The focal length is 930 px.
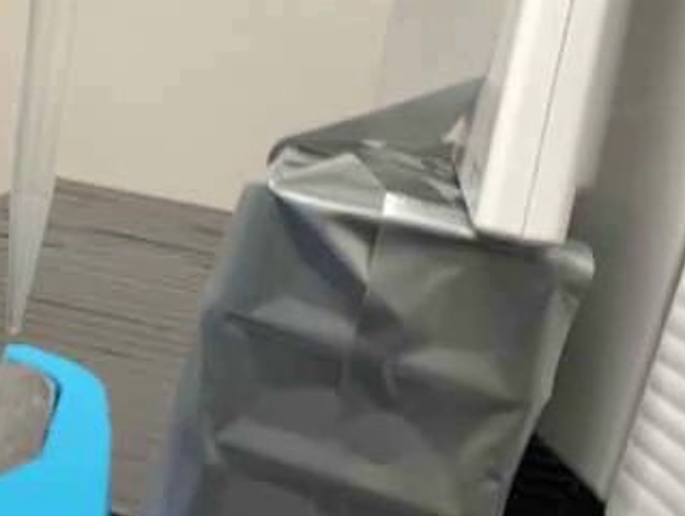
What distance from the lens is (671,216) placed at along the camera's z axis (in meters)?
0.25

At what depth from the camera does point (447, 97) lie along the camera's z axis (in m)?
0.28

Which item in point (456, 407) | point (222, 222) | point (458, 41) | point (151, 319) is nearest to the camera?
point (456, 407)

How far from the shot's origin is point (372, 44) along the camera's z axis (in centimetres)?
70.3

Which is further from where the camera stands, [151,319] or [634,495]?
[151,319]

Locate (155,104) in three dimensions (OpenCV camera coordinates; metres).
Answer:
(-0.146, -0.121, 0.728)

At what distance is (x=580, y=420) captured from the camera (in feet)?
0.90

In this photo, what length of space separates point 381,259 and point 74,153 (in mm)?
569

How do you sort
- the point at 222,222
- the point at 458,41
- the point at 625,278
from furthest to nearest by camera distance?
the point at 222,222
the point at 458,41
the point at 625,278

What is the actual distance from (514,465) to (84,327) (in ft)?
0.82

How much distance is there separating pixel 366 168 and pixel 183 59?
514 millimetres

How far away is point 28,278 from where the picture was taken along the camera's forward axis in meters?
0.24

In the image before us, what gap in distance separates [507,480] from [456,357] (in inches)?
1.38

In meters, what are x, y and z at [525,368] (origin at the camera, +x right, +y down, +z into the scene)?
(0.043, 0.027, 0.232)

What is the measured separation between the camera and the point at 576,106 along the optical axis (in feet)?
0.71

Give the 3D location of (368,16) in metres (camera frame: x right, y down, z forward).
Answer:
(0.017, -0.176, 0.700)

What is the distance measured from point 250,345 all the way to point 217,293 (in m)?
0.02

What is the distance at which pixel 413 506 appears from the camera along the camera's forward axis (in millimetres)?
243

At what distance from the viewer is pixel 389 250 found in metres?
0.23

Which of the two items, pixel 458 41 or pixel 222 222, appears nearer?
pixel 458 41

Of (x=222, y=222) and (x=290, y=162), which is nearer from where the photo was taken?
(x=290, y=162)

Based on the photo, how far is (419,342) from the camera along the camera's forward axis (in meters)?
0.23

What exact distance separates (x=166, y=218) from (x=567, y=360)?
44.7cm
